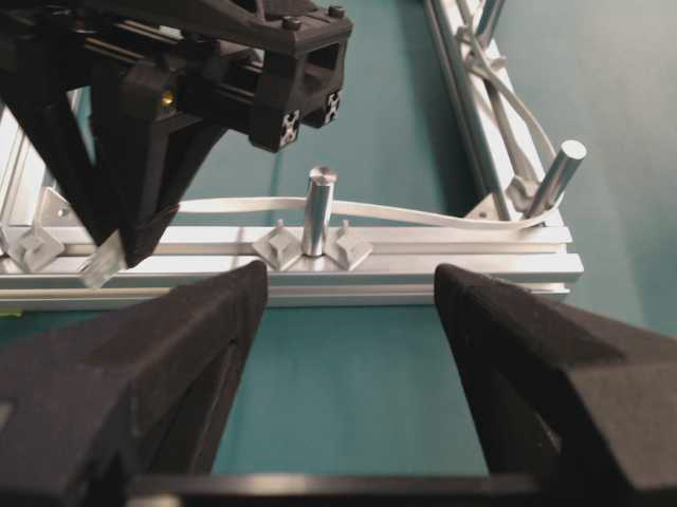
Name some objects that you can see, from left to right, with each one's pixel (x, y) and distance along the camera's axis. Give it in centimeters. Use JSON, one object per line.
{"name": "metal cylindrical peg", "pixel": [322, 180], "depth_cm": 29.0}
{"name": "aluminum frame", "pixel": [401, 266], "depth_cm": 33.5}
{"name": "metal cylindrical peg", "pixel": [572, 153], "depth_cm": 31.9}

